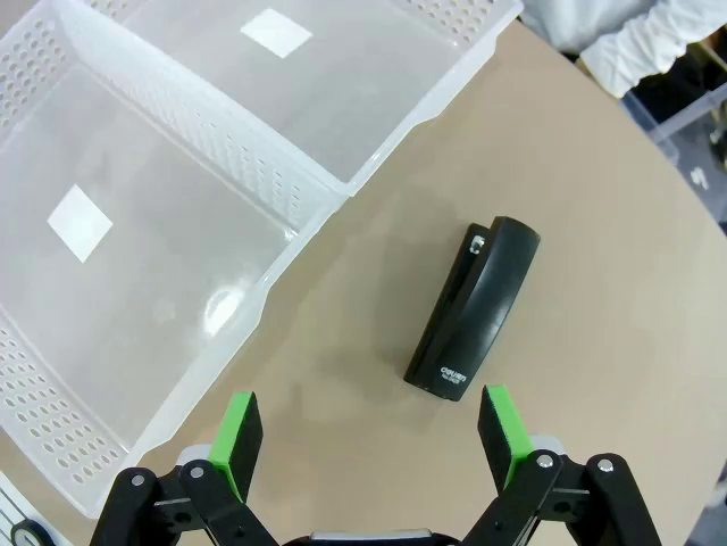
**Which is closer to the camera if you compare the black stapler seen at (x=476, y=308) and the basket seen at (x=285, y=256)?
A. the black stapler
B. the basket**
B

